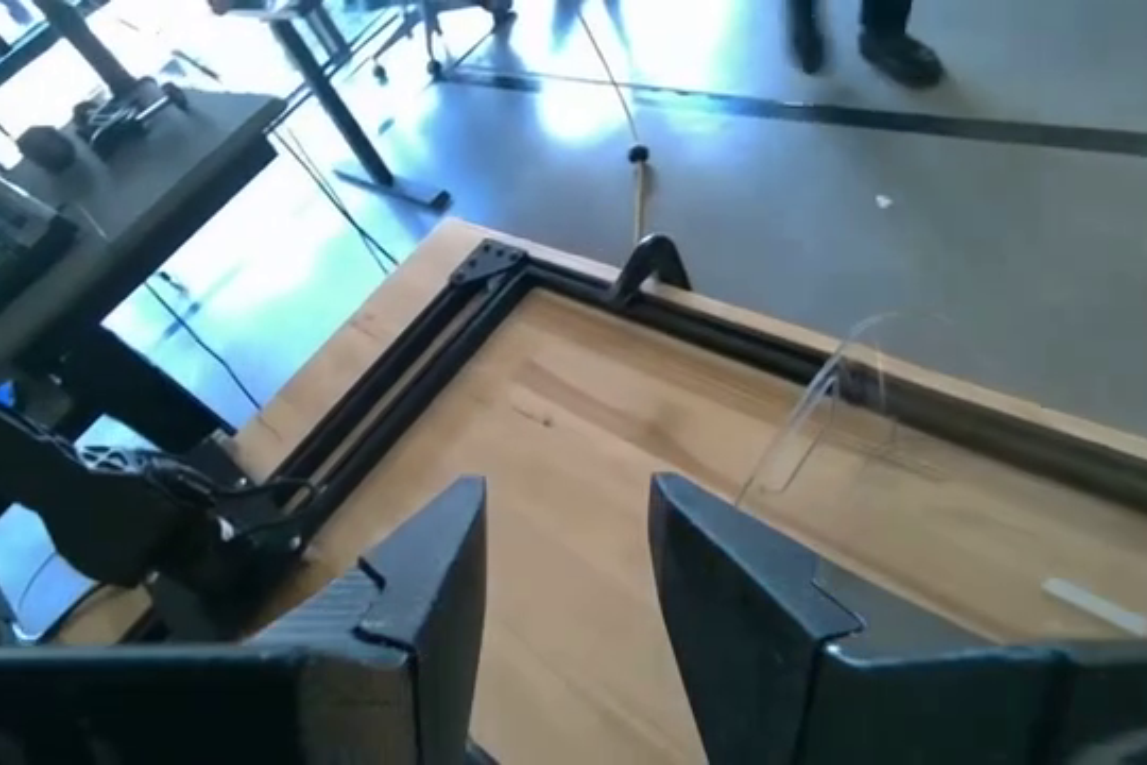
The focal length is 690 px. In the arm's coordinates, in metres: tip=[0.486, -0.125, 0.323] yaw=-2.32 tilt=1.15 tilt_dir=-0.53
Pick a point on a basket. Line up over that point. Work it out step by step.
Basket: at (837, 404)
Spot straight below the gripper: below the image
Error right in the image ~ 0.077 m
Error up in the image ~ 0.240 m
Image right, in the arm's axes = (cos(yaw), sin(yaw)) = (cos(-2.32), sin(-2.32)) = (-0.681, -0.732)
Image up, in the arm's axes = (-sin(yaw), cos(yaw)) = (0.732, -0.681)
Move = error right * image right + error up * image up = 0.077 * (-0.681, -0.732) + 0.240 * (0.732, -0.681) = (0.123, -0.220) m
Goal = tip + move = (0.486, -0.125) + (0.123, -0.220) = (0.609, -0.345) m
Length of the move = sqrt(0.123**2 + (-0.220)**2) = 0.252 m
Lined up before the move (within 0.02 m)? 0.252 >= 0.02, so no
